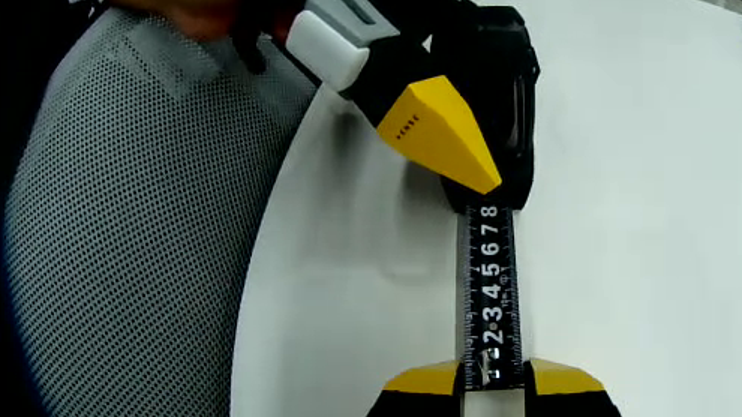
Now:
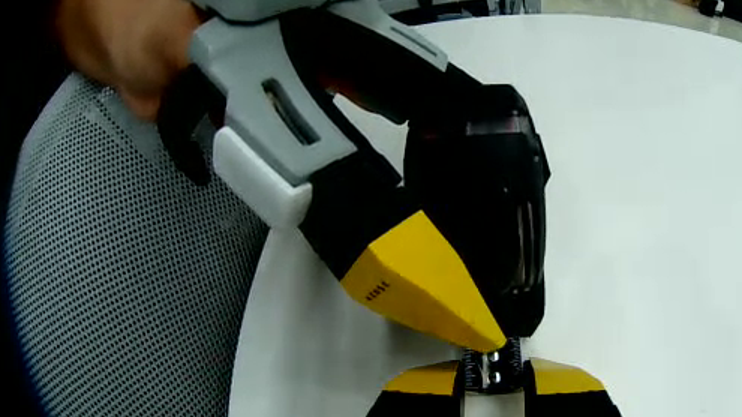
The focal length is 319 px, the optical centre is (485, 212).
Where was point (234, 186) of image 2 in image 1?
[305, 53]
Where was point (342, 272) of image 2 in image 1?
[381, 116]
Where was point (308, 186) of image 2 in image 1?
[367, 49]
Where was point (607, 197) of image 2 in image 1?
[591, 115]
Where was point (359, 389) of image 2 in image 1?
[370, 261]
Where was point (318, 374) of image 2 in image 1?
[333, 253]
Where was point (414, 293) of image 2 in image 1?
[434, 130]
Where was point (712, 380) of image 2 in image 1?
[687, 271]
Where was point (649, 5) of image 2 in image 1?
out of view
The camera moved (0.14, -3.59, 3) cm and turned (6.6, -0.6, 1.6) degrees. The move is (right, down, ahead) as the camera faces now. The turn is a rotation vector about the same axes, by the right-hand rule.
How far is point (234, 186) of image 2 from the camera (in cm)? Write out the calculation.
Same point in image 1: (305, 53)
Lens distortion: too large to triangulate
Depth by eye ~ 6.3 cm
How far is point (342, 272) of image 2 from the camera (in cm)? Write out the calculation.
Same point in image 1: (381, 116)
Lens distortion: too large to triangulate
Depth by eye ~ 7.8 cm
